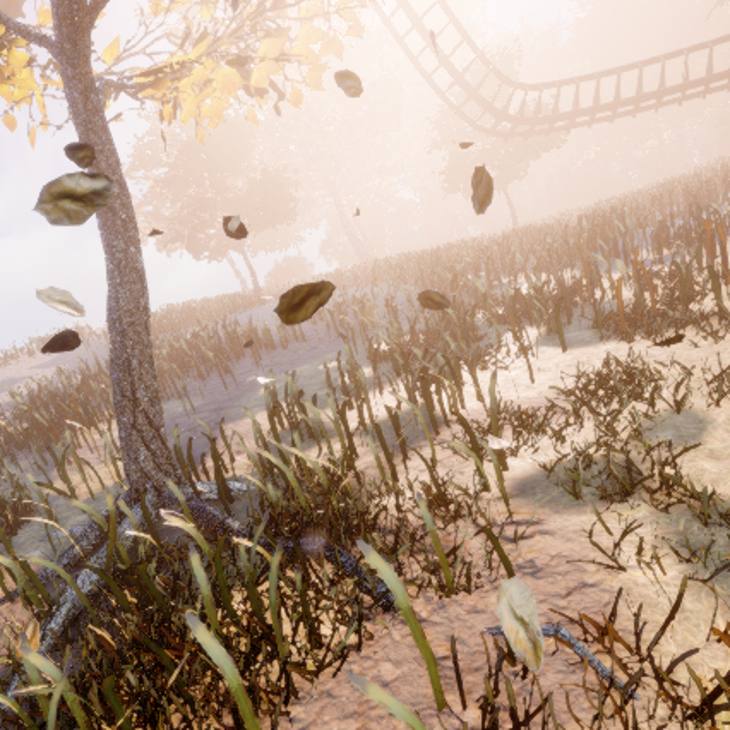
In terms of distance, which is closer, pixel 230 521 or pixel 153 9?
pixel 230 521

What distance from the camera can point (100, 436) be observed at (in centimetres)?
1225

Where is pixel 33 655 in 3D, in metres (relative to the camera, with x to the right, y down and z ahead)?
(-2.15, 1.89, 3.34)

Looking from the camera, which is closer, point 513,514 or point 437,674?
point 437,674

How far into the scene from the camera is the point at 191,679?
358cm

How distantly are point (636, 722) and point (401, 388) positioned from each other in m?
7.63

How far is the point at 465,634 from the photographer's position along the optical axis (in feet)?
11.8

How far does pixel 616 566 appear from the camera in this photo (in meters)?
3.87

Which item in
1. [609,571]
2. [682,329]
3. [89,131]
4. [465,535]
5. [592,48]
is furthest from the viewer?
[592,48]

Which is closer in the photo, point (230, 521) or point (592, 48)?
point (230, 521)

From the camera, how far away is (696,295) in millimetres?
9753

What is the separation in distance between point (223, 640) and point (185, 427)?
7929 mm

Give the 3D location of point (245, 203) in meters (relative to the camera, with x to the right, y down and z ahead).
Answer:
(-7.97, -10.53, 37.22)

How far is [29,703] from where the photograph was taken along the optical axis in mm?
3840

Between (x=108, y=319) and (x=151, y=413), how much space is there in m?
1.22

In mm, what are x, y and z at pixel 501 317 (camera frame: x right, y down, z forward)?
(3151, -1024, 13035)

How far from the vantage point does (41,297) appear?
4041 mm

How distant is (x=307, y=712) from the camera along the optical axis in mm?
3288

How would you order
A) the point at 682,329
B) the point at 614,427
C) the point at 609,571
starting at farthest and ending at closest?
the point at 682,329, the point at 614,427, the point at 609,571

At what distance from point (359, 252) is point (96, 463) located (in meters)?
39.8

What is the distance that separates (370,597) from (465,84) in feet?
79.9

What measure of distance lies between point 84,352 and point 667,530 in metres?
34.1

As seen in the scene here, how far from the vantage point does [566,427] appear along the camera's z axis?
20.5 ft
